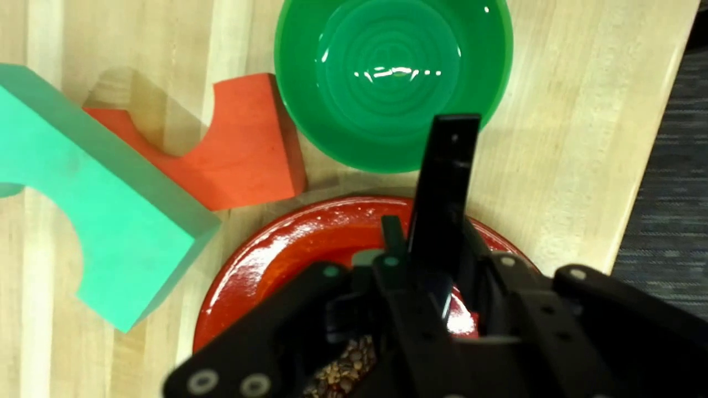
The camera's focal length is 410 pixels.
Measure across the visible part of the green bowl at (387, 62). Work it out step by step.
Real size ≈ 11.6 cm
Opposite edges: (279, 86), (505, 86)
Size in pixels = 505 − 279 = 226 px
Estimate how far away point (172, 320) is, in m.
0.315
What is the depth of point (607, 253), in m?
0.264
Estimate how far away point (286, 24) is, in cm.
21.4
